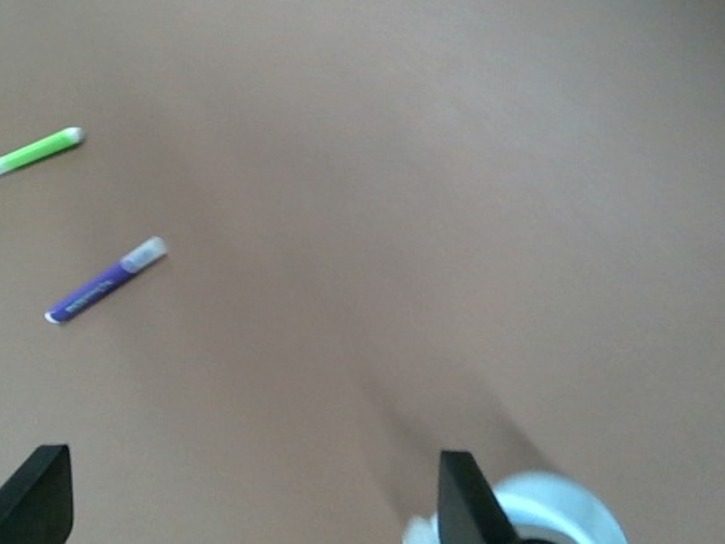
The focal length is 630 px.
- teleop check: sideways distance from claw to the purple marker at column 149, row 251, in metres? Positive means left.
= 0.109
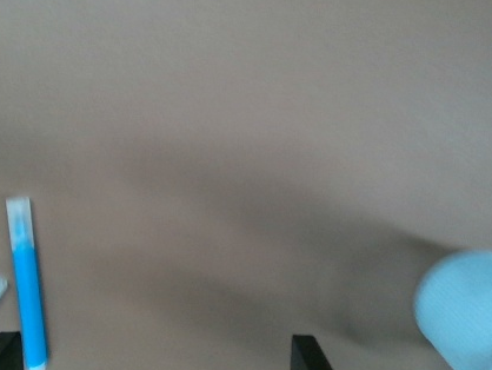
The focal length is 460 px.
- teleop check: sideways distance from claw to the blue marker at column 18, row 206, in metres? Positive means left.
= 0.106
